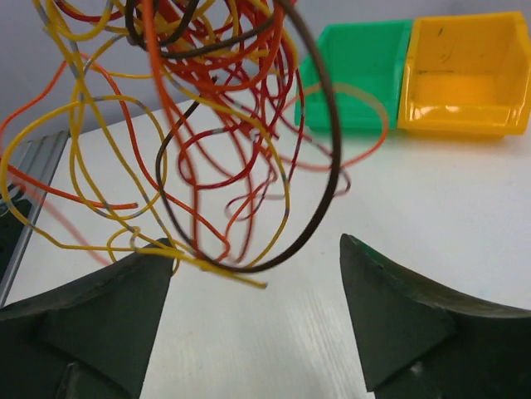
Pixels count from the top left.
**Question:** On which side should I place a label so it sits over the yellow bin seen at (x=467, y=82), right or left?
**Answer:** Right.

**Question:** In a per-half count of items, which half's total, right or left, does the yellow bin seen at (x=467, y=82) not add to?
**Answer:** Left.

